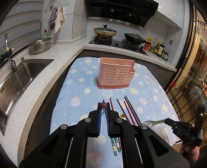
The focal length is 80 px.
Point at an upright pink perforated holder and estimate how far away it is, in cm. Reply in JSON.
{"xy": [115, 75], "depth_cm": 36.4}
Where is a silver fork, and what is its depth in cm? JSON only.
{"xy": [154, 122], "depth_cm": 29.0}
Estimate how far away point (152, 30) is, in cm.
97.6
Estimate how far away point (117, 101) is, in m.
0.366
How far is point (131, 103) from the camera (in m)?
0.367
